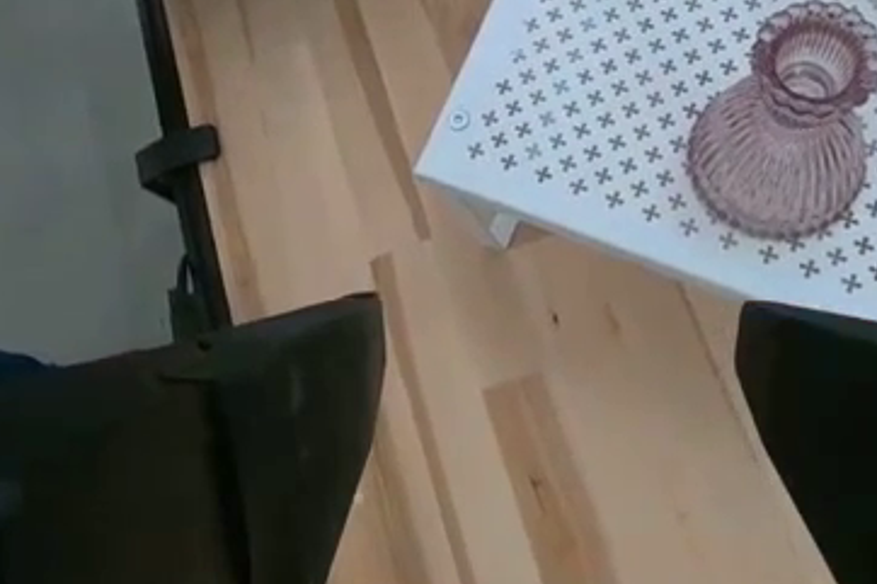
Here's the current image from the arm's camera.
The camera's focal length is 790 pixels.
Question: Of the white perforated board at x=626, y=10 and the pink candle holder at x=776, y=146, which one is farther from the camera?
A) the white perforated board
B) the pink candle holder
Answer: A

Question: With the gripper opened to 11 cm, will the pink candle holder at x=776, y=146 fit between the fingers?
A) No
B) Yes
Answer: B

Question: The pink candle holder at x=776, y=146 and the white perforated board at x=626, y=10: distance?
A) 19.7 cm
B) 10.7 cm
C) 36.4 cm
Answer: B

